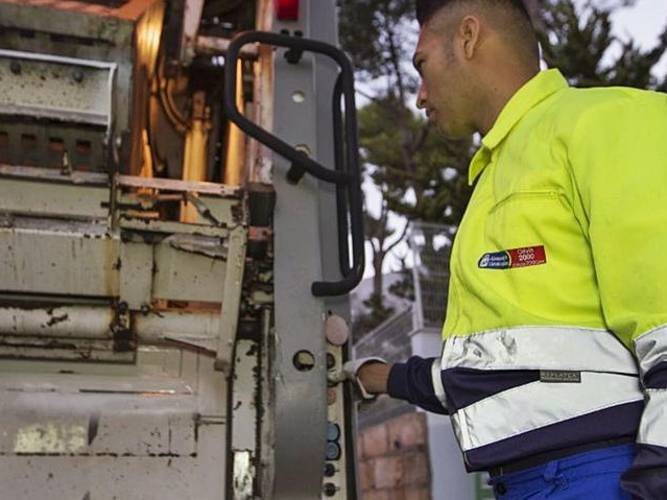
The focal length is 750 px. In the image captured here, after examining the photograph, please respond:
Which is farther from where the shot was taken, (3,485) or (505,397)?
(3,485)

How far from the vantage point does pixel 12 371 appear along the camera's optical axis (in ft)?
6.75

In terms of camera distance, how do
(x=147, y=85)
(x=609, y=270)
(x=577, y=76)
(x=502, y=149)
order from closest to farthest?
(x=609, y=270)
(x=502, y=149)
(x=147, y=85)
(x=577, y=76)

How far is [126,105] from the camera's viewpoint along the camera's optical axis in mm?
1977

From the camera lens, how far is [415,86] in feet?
47.5

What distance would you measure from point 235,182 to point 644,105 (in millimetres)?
1709

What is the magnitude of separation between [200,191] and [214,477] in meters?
0.78

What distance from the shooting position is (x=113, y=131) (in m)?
1.93

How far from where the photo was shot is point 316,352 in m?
1.87

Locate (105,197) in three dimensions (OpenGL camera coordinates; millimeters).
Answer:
(-605, 138, -1969)

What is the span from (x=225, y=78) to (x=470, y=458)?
1202 mm

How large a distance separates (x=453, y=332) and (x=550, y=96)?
1.60ft

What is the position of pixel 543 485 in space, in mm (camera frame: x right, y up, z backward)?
(312, -352, -1120)

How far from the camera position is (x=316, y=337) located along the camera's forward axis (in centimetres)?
188

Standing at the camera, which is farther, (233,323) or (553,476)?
(233,323)

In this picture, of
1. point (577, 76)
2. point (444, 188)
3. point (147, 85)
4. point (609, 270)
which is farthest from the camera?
point (444, 188)

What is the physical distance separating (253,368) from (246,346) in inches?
2.7

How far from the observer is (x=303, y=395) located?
1.83m

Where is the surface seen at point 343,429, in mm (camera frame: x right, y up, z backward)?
(28, -496, -2056)

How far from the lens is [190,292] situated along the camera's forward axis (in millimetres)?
2046

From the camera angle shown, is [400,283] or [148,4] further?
[400,283]

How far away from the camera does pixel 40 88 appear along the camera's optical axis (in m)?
1.88

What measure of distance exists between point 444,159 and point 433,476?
5.57 meters
